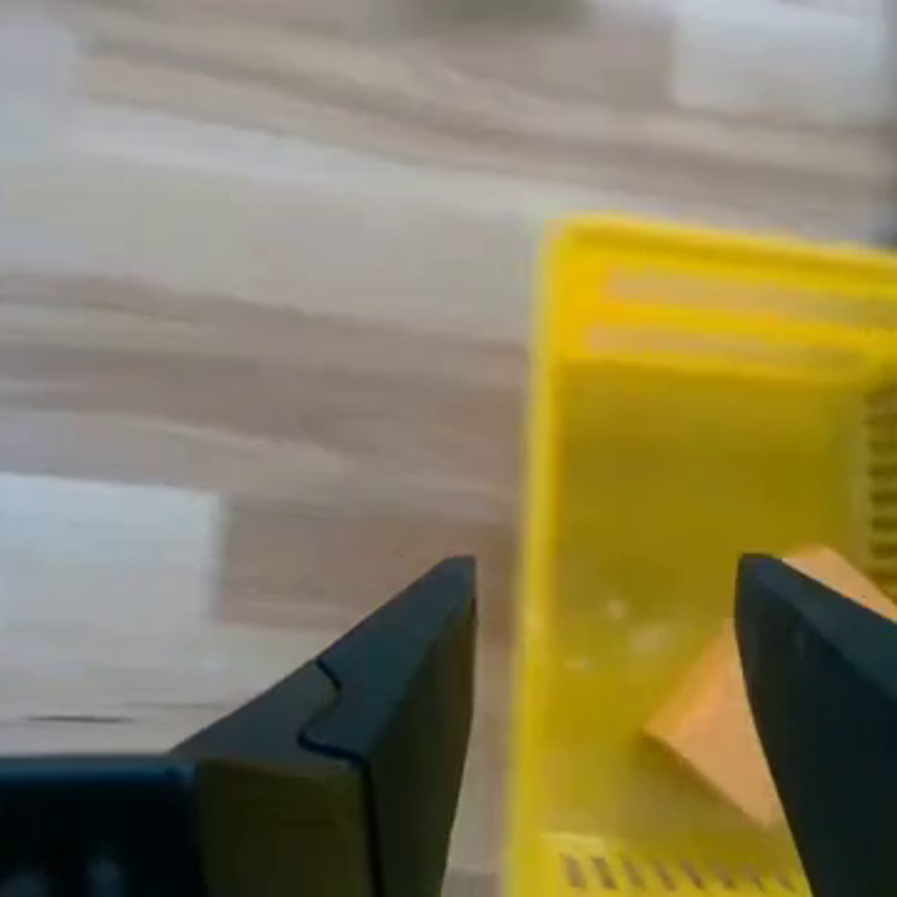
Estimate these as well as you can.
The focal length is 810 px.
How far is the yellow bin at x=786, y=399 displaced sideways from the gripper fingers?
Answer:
Probably 6.1 centimeters to the right.
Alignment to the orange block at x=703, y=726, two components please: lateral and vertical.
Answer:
About 2.6 centimeters to the right and 6.5 centimeters down.
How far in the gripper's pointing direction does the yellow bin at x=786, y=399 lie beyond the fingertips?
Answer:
Something like 12.9 centimeters.
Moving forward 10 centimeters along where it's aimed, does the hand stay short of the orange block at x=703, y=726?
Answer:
no
